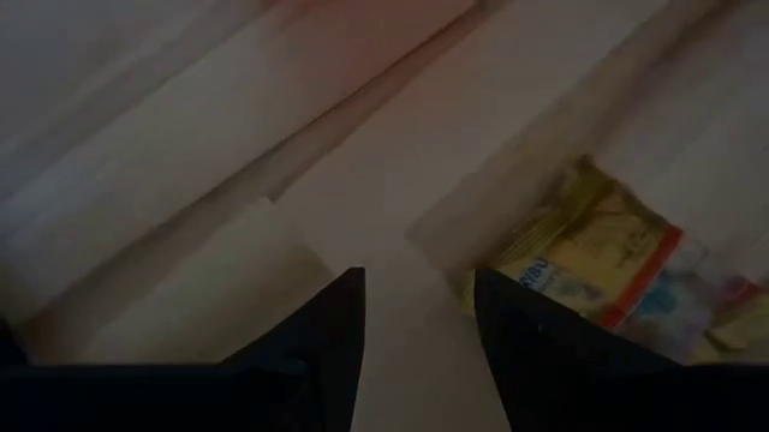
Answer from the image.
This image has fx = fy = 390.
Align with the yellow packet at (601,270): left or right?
right
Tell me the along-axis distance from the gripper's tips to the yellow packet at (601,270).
about 0.9 inches
